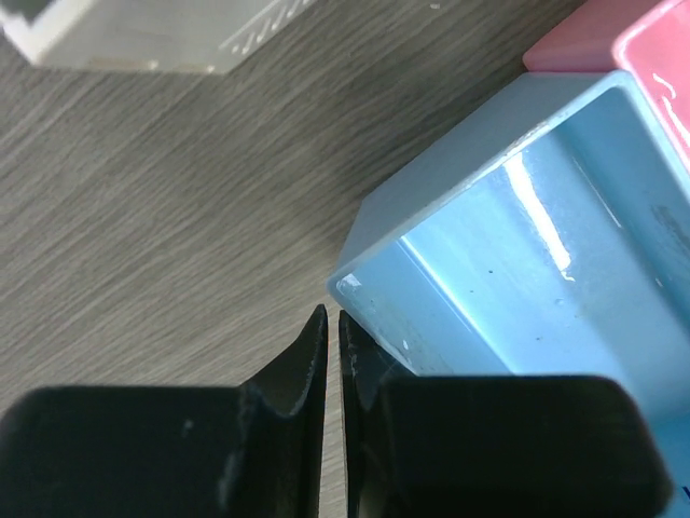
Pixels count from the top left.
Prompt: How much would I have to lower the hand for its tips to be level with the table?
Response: The tips are 3.1 cm up.

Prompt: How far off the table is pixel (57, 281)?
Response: It's 0.0 cm up.

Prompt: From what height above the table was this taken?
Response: It's 16.0 cm up.

